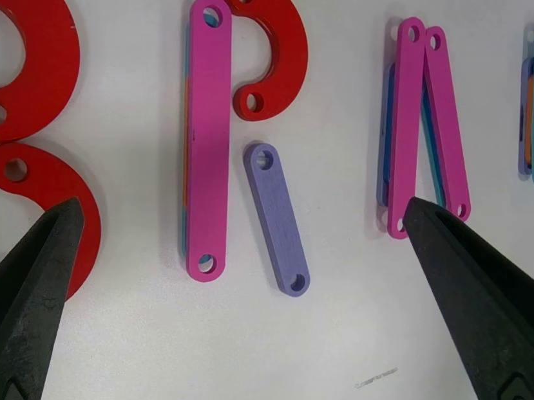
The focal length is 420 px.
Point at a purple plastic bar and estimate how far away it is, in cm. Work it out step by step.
Location: (262, 163)
Edge pixels: (257, 143), (298, 296)
Size in pixels = √((298 − 257)² + (296 − 143)²) = 158 px
Physical size ≈ 8.7 cm
Distance = focal length × physical size / size in pixels = 420 × 8.7 / 158 = 23.1 cm
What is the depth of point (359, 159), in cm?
25.0
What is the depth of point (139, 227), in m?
0.195
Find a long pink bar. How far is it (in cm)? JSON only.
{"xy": [437, 62], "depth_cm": 25.3}
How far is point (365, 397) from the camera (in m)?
0.278
